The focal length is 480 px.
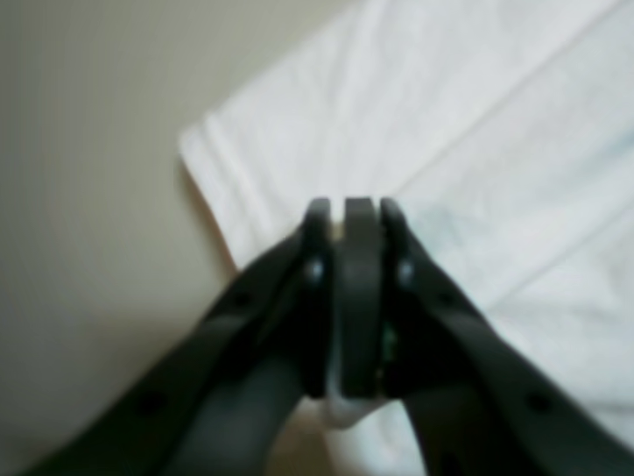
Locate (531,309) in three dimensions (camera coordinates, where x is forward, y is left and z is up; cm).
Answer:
(16.5, -7.7, -2.6)

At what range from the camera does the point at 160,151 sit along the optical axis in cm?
21.3

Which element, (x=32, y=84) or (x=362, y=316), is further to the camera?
(x=32, y=84)

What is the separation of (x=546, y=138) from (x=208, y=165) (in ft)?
0.409

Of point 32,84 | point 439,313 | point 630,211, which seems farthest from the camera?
point 32,84

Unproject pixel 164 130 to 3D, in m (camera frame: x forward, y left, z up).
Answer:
(0.210, 0.065, 0.046)

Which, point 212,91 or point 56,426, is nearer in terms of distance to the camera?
point 212,91

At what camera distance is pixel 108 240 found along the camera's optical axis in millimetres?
236

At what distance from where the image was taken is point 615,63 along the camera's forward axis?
5.49 inches

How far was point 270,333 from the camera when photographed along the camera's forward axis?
83 mm

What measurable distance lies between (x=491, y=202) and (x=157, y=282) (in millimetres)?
156

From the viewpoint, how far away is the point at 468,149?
0.161 metres

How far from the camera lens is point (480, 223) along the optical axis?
6.33 inches

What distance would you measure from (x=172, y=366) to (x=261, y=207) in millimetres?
121

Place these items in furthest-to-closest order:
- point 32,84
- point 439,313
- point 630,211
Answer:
point 32,84 → point 630,211 → point 439,313

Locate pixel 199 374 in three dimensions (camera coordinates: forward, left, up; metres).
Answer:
(0.069, 0.017, -0.019)

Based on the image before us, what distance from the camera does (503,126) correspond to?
6.13 inches

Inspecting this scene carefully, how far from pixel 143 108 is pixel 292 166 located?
7.6 centimetres

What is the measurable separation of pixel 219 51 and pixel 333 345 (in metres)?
0.138

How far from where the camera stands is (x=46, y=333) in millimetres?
270

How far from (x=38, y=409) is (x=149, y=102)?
200 mm

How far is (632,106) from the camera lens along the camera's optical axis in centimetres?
13.7

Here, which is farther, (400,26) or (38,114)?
(38,114)
